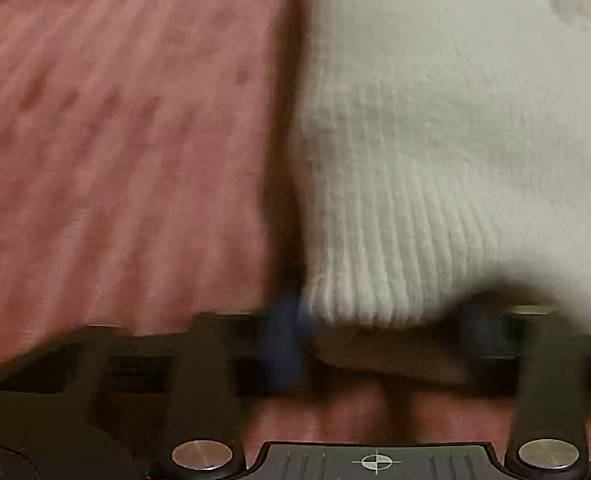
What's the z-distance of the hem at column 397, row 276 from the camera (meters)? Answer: Roughly 0.128m.
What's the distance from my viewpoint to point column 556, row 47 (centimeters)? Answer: Roughly 21.0cm.
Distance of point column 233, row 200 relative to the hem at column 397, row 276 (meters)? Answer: Roughly 0.063m.
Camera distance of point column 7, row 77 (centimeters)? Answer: Roughly 16.8cm.
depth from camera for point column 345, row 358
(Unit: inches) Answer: Roughly 6.0in.
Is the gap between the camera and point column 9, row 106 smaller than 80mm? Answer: No.
